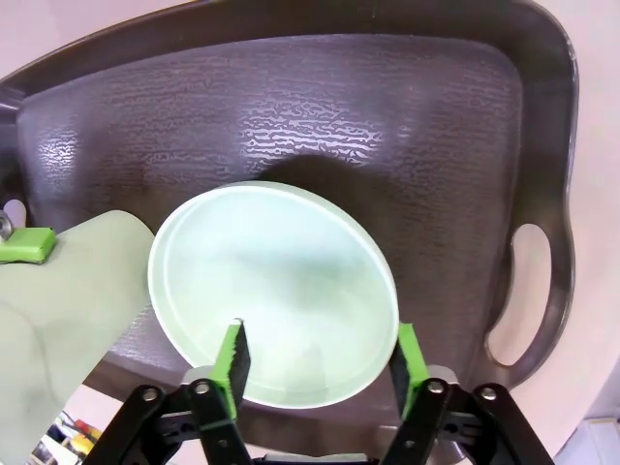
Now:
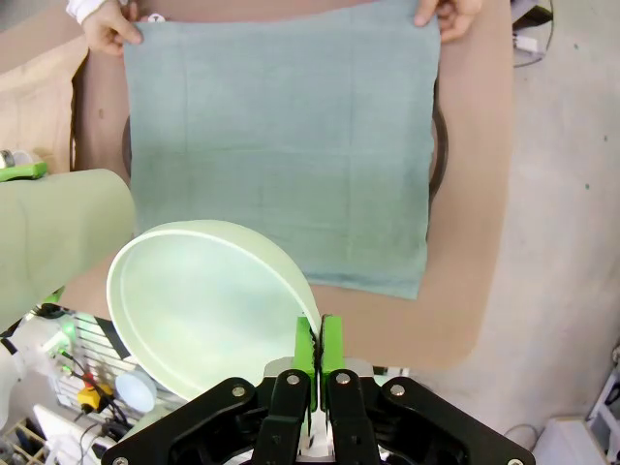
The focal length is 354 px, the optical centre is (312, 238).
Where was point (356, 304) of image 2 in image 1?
out of view
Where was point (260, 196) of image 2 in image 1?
hidden
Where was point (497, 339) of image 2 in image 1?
hidden
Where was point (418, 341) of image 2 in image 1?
out of view
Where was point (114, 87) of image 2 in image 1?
out of view
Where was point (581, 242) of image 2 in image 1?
out of view
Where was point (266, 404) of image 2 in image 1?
on the gripper
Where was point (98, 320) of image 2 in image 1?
hidden
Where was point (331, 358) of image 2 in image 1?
on the gripper
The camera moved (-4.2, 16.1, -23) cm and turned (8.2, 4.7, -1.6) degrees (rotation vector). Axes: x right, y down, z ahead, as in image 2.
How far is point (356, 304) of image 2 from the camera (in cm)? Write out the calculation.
Match in image 1: out of view, so can't triangulate
Estimated depth ≈ 47.1 cm
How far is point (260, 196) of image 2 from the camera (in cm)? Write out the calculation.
Match in image 1: hidden, so can't triangulate
Estimated depth ≈ 45.0 cm
